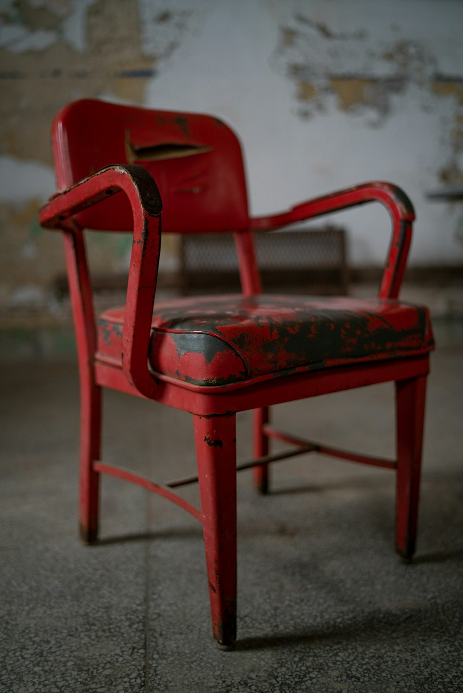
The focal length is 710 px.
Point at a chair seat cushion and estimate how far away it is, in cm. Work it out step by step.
Position in the image: (270, 336)
Edge pixels: (101, 341), (431, 330)
Size in the image = √((431 - 101)² + (341 - 330)²) = 330 px
True size ≈ 53.8 cm
Distance = focal length × true size / size in the image = 710 × 53.8 / 330 = 115.8 cm
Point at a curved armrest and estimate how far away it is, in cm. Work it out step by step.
Position in the image: (139, 256)
Edge pixels: (105, 167), (153, 395)
Size in the image = √((153 - 105)² + (395 - 167)²) = 233 px
True size ≈ 36.6 cm
Distance = focal length × true size / size in the image = 710 × 36.6 / 233 = 111.5 cm
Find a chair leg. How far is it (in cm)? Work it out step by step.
Position in the image: (218, 518)
Edge pixels: (214, 416), (224, 647)
Size in the image = √((224 - 214)² + (647 - 416)²) = 231 px
True size ≈ 35.9 cm
Distance = focal length × true size / size in the image = 710 × 35.9 / 231 = 110.3 cm
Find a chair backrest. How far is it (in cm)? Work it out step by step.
Position in the image: (165, 155)
Edge pixels: (51, 131), (246, 193)
Size in the image = √((246 - 51)² + (193 - 131)²) = 205 px
True size ≈ 44.0 cm
Distance = focal length × true size / size in the image = 710 × 44.0 / 205 = 152.4 cm
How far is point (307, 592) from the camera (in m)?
1.286
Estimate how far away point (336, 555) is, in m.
1.412
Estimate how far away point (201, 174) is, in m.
1.574
